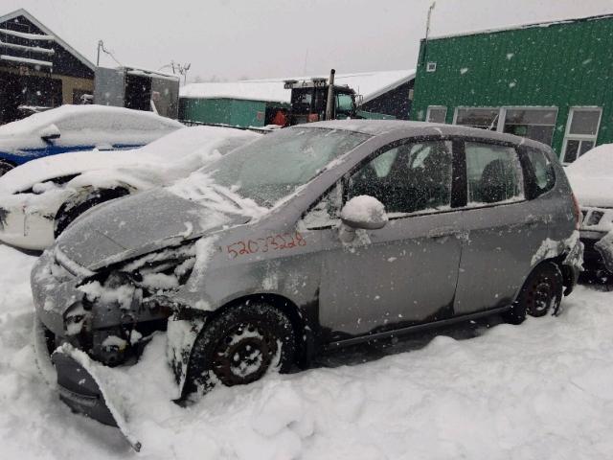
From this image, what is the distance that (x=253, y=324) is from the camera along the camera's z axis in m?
2.76

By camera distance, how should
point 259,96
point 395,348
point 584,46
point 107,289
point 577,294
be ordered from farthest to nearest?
point 259,96, point 584,46, point 577,294, point 395,348, point 107,289

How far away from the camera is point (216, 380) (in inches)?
107

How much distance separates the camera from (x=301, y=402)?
259 centimetres

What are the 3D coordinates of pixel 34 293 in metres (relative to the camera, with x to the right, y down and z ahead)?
(-1.61, 0.38, 2.82)

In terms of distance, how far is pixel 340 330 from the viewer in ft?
10.1

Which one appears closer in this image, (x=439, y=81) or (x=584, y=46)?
(x=584, y=46)

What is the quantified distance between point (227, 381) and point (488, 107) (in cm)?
1387

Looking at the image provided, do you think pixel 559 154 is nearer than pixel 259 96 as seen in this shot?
Yes

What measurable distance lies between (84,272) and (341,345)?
1618mm

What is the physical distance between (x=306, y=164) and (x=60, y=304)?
1735 mm

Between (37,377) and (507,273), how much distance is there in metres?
3.37

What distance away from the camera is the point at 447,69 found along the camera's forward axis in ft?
50.5

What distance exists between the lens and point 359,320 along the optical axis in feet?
10.3

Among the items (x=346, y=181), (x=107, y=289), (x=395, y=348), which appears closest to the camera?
(x=107, y=289)

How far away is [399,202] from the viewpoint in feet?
10.8

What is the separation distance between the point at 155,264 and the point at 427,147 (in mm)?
2052

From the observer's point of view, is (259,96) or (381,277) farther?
(259,96)

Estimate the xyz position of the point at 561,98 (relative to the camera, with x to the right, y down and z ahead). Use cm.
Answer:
(679, -350, 1269)

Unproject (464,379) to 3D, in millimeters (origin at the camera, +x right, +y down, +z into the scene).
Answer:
(1043, 986, 3158)

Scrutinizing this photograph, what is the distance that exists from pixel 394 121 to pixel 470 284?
54.7 inches

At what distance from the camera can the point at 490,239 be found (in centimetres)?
363

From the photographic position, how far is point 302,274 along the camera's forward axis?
287 centimetres
